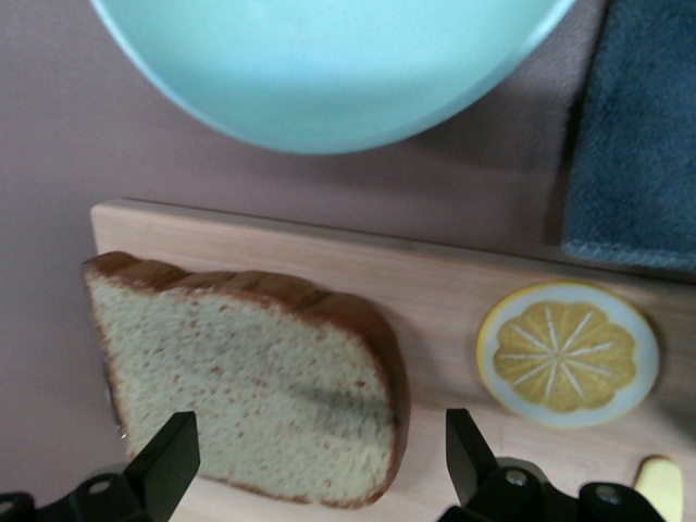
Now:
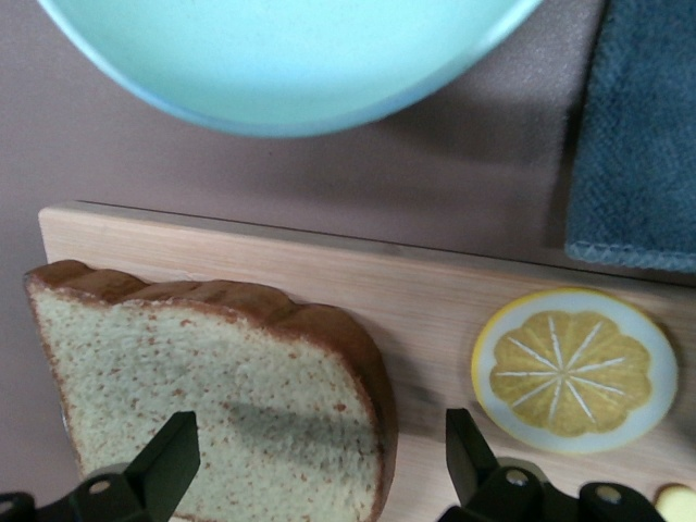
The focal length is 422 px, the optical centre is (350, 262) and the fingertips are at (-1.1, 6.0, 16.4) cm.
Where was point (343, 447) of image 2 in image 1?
[362, 419]
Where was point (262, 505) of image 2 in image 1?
[289, 470]
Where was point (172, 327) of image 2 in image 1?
[212, 312]
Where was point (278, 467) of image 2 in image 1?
[304, 436]
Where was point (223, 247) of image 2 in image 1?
[256, 241]
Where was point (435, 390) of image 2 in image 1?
[444, 371]
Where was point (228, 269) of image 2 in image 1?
[261, 261]
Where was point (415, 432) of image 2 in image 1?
[426, 407]
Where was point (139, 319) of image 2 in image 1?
[183, 304]
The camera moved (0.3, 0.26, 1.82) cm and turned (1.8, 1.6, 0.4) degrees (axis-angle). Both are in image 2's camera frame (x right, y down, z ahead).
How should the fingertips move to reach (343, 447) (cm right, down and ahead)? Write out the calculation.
In image 1: (362, 419)
Lens distortion: small
Corrected for the turn = (362, 419) rotated by (-1.8, -1.6, -0.4) degrees = (351, 434)
Parallax in y = 434 - 447 = -13 px
Pixels from centre = 434 - 262 = 172 px
Depth = (focal length * move down - pixels from centre * move ahead) / parallax = (422 * 0.26 - 172 * 1.82) / (-13) = (109.72 - 313.04) / (-13) = -203.32 / (-13) = 15.6 cm
Right of the camera = (x - centre x) * depth / focal length = (343 - 350) * 15.6 / 422 = -0.3 cm
Down from the camera = (y - centre y) * depth / focal length = (447 - 262) * 15.6 / 422 = 6.8 cm
From the fingertips = (right, down, depth) - fingertips = (-0.3, 6.8, 15.6) - (-1.1, 6.0, 16.4) = (0.8, 0.8, -0.8) cm
Is that point where the fingertips would close? yes
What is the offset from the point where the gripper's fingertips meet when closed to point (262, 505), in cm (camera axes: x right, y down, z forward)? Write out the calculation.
In image 1: (289, 470)
Lens distortion: small
Corrected for the turn = (289, 470) rotated by (-1.8, -1.6, -0.4) degrees = (277, 488)
Parallax in y = 488 - 505 = -17 px
Pixels from centre = 488 - 262 = 226 px
Depth = (focal length * move down - pixels from centre * move ahead) / parallax = (422 * 0.26 - 226 * 1.82) / (-17) = (109.72 - 411.32) / (-17) = -301.6 / (-17) = 17.7 cm
Right of the camera = (x - centre x) * depth / focal length = (262 - 350) * 17.7 / 422 = -3.7 cm
Down from the camera = (y - centre y) * depth / focal length = (505 - 262) * 17.7 / 422 = 10.2 cm
From the fingertips = (right, down, depth) - fingertips = (-3.7, 10.2, 17.7) - (-1.1, 6.0, 16.4) = (-2.6, 4.2, 1.3) cm
Is that point where the fingertips would close? no
